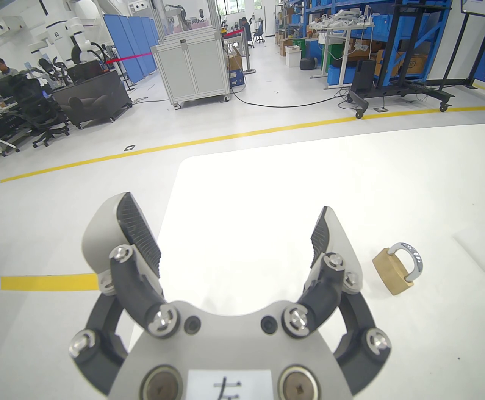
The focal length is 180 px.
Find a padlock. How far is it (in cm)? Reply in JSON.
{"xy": [393, 271], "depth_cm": 20.1}
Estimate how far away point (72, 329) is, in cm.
84.9
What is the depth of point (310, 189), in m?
0.335
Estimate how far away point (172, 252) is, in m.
0.288
